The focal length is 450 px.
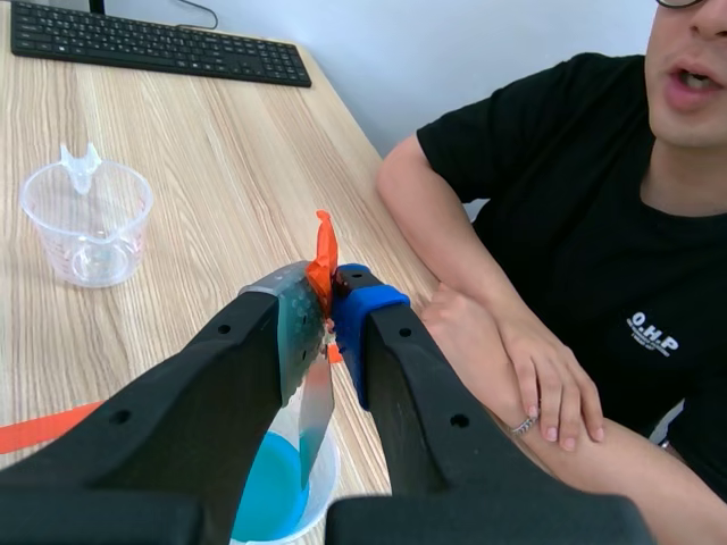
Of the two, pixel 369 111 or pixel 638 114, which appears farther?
pixel 369 111

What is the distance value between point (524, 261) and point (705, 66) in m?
0.284

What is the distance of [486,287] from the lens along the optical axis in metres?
0.504

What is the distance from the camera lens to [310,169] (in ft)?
2.047

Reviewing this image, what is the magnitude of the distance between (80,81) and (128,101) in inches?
2.63

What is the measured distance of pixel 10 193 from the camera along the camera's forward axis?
43.7 cm

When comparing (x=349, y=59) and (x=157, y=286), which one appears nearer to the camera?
(x=157, y=286)

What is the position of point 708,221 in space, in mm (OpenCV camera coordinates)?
(329, -47, 428)

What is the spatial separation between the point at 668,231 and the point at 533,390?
0.719 feet

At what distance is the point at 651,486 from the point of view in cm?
40.3

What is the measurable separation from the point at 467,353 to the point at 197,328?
0.852 feet

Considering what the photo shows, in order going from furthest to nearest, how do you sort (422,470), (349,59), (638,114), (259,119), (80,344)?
(349,59)
(259,119)
(638,114)
(80,344)
(422,470)

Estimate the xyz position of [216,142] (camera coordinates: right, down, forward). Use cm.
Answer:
(-20.6, -17.1, 59.3)

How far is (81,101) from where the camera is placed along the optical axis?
555mm

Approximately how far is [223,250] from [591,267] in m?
0.416

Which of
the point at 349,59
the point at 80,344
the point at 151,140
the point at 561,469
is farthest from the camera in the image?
the point at 349,59

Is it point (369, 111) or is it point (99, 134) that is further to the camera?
point (369, 111)

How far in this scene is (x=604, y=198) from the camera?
49.0 cm

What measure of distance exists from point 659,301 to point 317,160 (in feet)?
1.523

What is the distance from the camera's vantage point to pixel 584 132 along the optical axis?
498 millimetres

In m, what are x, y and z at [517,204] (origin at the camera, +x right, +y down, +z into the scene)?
(0.185, -0.082, 0.560)

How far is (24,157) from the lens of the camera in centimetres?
47.1

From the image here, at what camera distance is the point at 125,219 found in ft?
1.402
